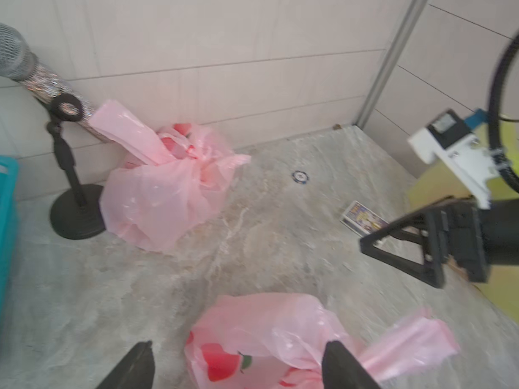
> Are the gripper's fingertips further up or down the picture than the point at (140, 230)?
Down
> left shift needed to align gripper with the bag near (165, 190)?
Yes
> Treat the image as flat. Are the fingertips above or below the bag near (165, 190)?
Below
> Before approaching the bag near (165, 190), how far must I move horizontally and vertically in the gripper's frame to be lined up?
Left 4.5in, down 4.3in
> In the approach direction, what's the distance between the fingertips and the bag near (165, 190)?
12.6in
